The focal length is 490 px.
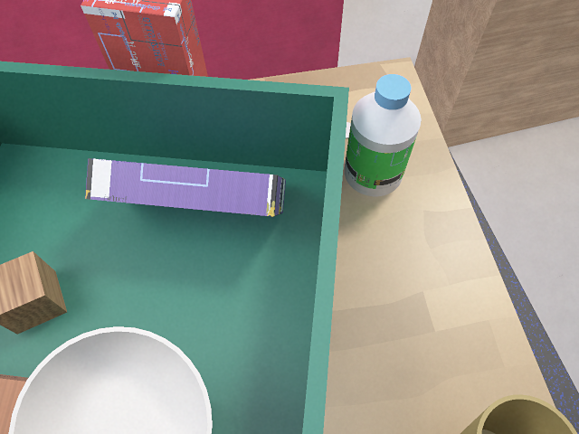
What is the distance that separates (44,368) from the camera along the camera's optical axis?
0.318 m

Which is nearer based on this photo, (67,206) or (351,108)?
(67,206)

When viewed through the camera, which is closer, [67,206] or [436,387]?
[436,387]

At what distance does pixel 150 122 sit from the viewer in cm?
49.5

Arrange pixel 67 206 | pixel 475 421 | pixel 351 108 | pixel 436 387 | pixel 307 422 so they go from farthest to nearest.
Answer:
1. pixel 351 108
2. pixel 67 206
3. pixel 436 387
4. pixel 475 421
5. pixel 307 422

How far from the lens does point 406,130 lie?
0.442 meters

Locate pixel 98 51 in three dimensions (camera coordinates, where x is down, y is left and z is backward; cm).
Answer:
(-26.3, 30.5, -77.7)

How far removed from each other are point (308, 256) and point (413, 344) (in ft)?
0.424

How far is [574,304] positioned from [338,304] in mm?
1124

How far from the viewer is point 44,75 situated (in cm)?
45.2

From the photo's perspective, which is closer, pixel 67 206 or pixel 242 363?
pixel 242 363

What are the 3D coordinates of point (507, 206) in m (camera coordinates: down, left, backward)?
(-0.031, -0.656, -1.465)

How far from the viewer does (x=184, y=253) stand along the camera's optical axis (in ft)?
1.607

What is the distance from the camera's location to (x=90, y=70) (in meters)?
0.453

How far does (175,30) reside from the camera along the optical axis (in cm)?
42.0

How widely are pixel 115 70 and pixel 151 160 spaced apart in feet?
0.389

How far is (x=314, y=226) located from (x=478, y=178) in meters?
1.164

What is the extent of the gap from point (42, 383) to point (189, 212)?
23.1cm

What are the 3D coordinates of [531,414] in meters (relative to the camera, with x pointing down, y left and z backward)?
(0.142, -0.174, -0.350)

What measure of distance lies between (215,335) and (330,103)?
237 millimetres

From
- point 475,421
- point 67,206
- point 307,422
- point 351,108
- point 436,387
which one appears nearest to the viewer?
point 307,422

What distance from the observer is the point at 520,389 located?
16.74 inches

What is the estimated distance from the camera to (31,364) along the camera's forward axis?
43.8 centimetres
